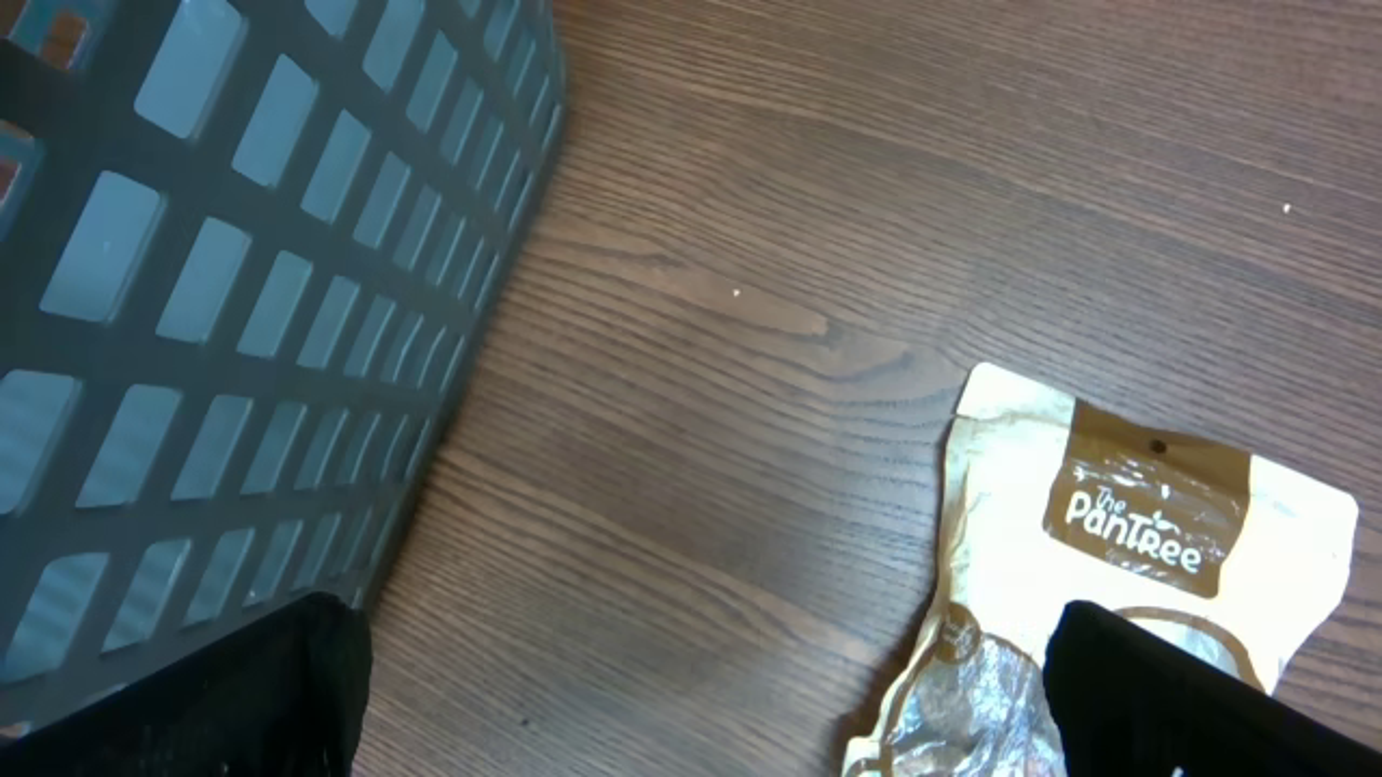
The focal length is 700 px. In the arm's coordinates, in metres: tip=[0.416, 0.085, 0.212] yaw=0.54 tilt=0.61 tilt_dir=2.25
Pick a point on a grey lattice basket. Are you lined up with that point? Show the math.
Grey lattice basket: at (275, 154)
Where the gripper would land if lowered vertically: (735, 537)
Error right in the image ≈ -0.096 m
Error up in the image ≈ 0.091 m
Image right, in the arm's axes = (cos(yaw), sin(yaw)) = (cos(0.54), sin(0.54)) = (0.858, 0.514)
Image up, in the arm's axes = (-sin(yaw), cos(yaw)) = (-0.514, 0.858)
Move = error right * image right + error up * image up = -0.096 * (0.858, 0.514) + 0.091 * (-0.514, 0.858) = (-0.129, 0.029) m
New position = tip + move = (0.416, 0.085) + (-0.129, 0.029) = (0.287, 0.114) m
Length of the move = sqrt((-0.129)^2 + 0.029^2) = 0.132 m
Lined up (within 0.02 m)? 0.132 >= 0.02, so no
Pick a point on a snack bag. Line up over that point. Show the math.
Snack bag: at (1115, 514)
Where the gripper would land if lowered vertically: (735, 537)
Error right in the image ≈ 0.150 m
Error up in the image ≈ 0.013 m
Image right, in the arm's axes = (cos(yaw), sin(yaw)) = (cos(0.54), sin(0.54)) = (0.858, 0.514)
Image up, in the arm's axes = (-sin(yaw), cos(yaw)) = (-0.514, 0.858)
Move = error right * image right + error up * image up = 0.150 * (0.858, 0.514) + 0.013 * (-0.514, 0.858) = (0.122, 0.088) m
New position = tip + move = (0.416, 0.085) + (0.122, 0.088) = (0.538, 0.173) m
Length of the move = sqrt(0.122^2 + 0.088^2) = 0.150 m
Lined up before the move (within 0.02 m)? 0.150 >= 0.02, so no
